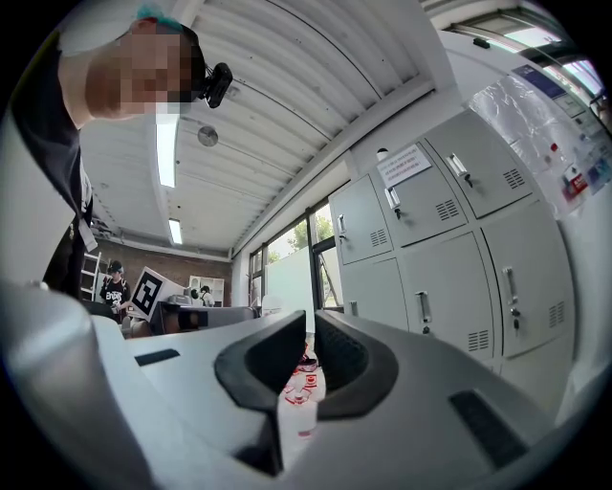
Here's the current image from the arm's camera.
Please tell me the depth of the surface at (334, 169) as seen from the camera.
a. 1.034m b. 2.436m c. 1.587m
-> c
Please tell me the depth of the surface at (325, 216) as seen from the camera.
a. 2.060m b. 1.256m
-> a
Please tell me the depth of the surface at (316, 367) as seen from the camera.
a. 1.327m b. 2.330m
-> a
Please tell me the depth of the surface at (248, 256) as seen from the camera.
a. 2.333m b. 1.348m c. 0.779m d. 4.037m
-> d
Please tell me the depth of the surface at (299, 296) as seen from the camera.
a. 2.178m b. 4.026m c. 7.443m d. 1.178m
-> a
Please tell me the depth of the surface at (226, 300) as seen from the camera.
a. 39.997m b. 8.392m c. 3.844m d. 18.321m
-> c
